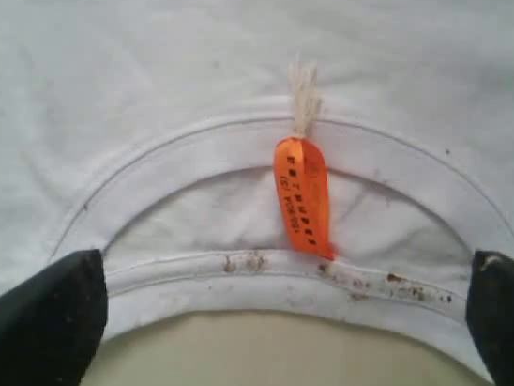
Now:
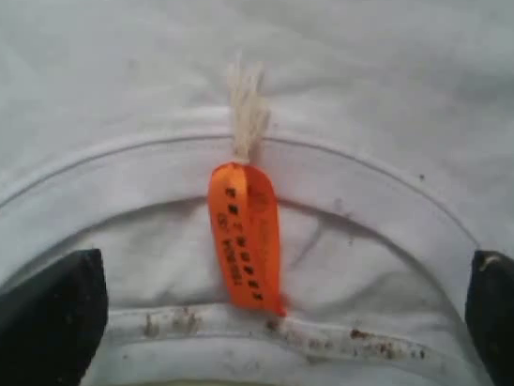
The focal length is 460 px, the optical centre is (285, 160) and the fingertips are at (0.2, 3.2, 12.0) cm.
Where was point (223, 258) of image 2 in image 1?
[285, 211]
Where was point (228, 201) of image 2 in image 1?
[289, 166]
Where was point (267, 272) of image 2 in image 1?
[319, 225]
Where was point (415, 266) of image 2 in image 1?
[442, 225]
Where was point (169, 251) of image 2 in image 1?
[243, 206]
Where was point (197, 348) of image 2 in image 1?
[264, 284]
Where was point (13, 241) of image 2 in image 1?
[129, 197]
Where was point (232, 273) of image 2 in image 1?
[292, 223]
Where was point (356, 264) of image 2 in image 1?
[393, 221]
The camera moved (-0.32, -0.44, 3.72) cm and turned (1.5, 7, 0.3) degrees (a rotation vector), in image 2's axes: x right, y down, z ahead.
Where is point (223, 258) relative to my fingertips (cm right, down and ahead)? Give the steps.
Match in image 1: (285, 211)
Lens distortion: small
Corrected for the turn = (285, 211) rotated by (-1.5, -7, -0.3) degrees = (229, 224)
Shift in y = 224 - 258 = -34 px
Pixels from centre = 224 - 160 = 64 px
Depth = (focal length * move down - pixels from centre * move ahead) / shift = (460 * (-0.44) - 64 * 3.72) / (-34) = (-202.4 - 238.08) / (-34) = -440.48 / (-34) = 13.0 cm
Right of the camera = (x - centre x) * depth / focal length = (223 - 285) * 13.0 / 460 = -1.8 cm
Down from the camera = (y - centre y) * depth / focal length = (258 - 160) * 13.0 / 460 = 2.8 cm
Offset = (right, down, depth) - fingertips = (-1.8, 2.8, 13.0) - (0.2, 3.2, 12.0) = (-2.0, -0.4, 1.0) cm
Between the fingers? maybe
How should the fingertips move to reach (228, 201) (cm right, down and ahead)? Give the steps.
Match in image 1: (289, 166)
Lens distortion: small
Corrected for the turn = (289, 166) rotated by (-1.5, -7, -0.3) degrees = (233, 178)
Shift in y = 178 - 201 = -23 px
Pixels from centre = 178 - 160 = 18 px
Depth = (focal length * move down - pixels from centre * move ahead) / shift = (460 * (-0.44) - 18 * 3.72) / (-23) = (-202.4 - 66.96) / (-23) = -269.36 / (-23) = 11.7 cm
Right of the camera = (x - centre x) * depth / focal length = (228 - 285) * 11.7 / 460 = -1.4 cm
Down from the camera = (y - centre y) * depth / focal length = (201 - 160) * 11.7 / 460 = 1.0 cm
Offset = (right, down, depth) - fingertips = (-1.4, 1.0, 11.7) - (0.2, 3.2, 12.0) = (-1.6, -2.2, -0.3) cm
Between the fingers? no
